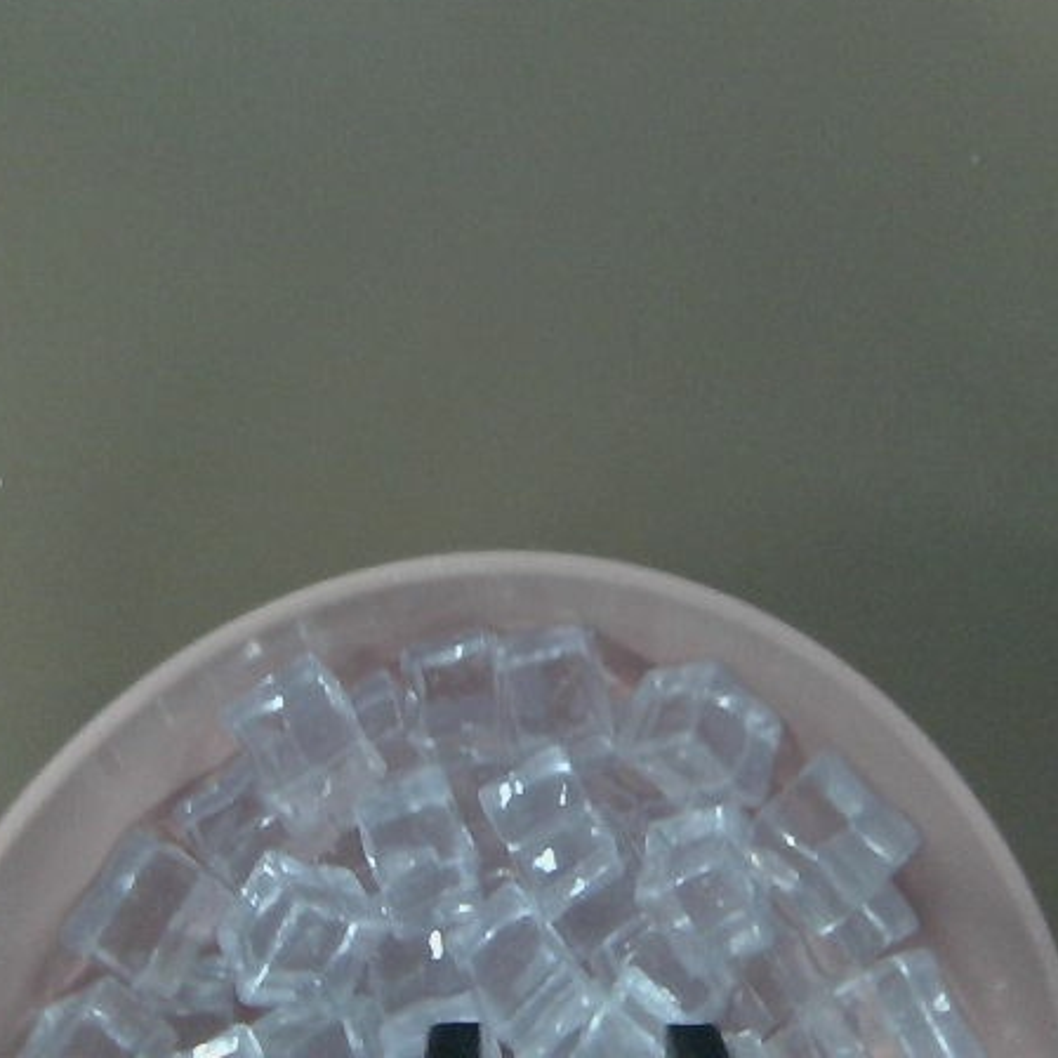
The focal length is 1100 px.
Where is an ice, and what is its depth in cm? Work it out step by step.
Pixel: (144, 922)
Opposite edges: (96, 880), (203, 953)
Span in pixels = sqrt((203 - 96)^2 + (953 - 880)^2) = 130 px
Real span ≈ 2.5 cm
Depth = focal length * real span / span in pixels = 1100 * 2.5 / 130 = 21.2 cm
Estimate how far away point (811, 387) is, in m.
0.30
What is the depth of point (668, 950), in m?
0.22
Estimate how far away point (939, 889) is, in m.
0.21
